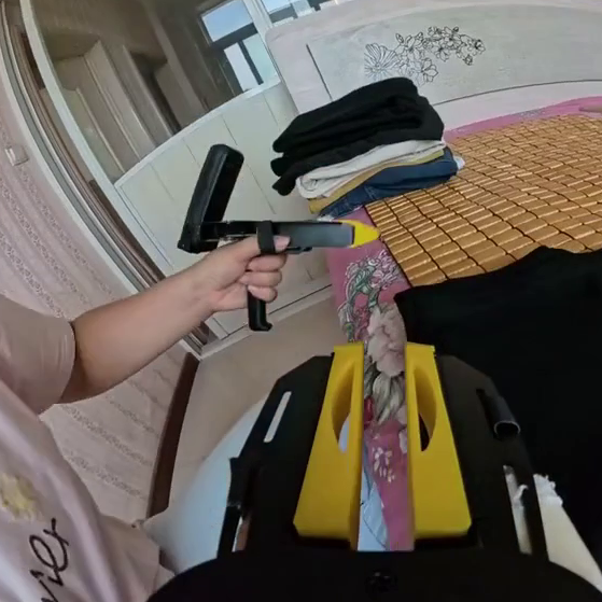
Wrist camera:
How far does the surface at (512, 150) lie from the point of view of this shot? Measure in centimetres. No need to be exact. around 54 centimetres
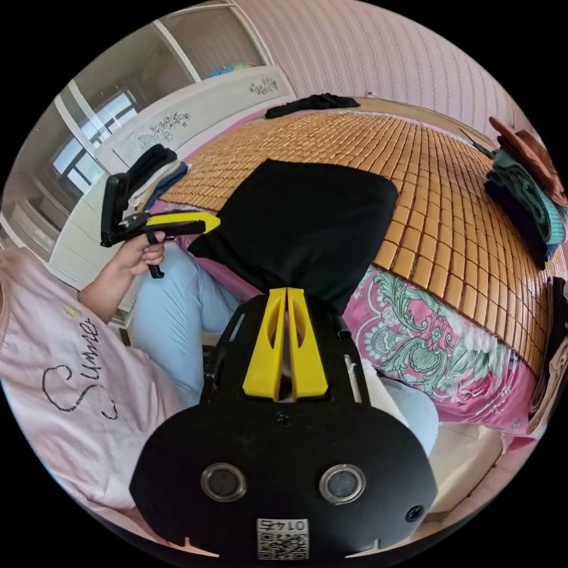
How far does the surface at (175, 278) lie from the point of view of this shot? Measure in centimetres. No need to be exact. around 37 centimetres
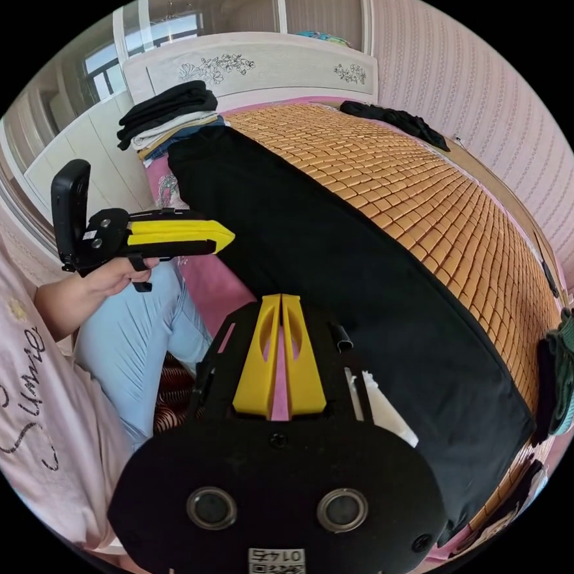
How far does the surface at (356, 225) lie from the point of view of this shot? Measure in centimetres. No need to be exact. around 22 centimetres
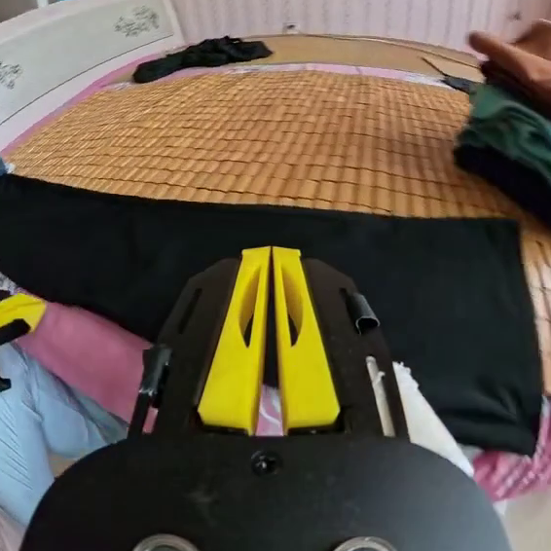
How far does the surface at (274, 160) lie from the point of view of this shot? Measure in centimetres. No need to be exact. around 42 centimetres
